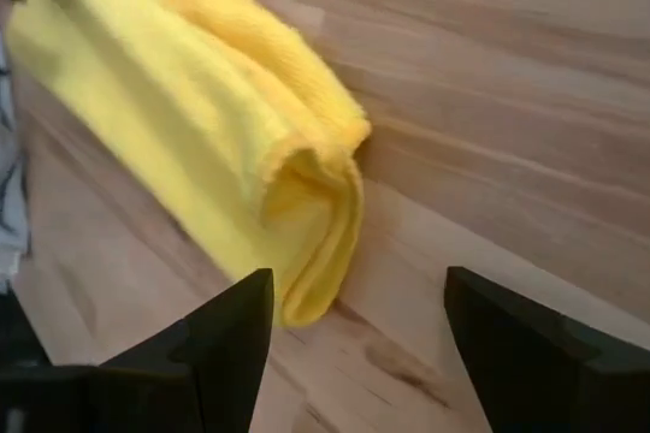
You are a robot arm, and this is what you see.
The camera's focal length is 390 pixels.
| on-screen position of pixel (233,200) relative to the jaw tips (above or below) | Above. |
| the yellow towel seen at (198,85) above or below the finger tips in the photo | Above. |
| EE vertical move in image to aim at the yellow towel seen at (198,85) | Up. |
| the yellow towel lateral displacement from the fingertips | 2 in to the left. |
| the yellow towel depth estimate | 5 in. |
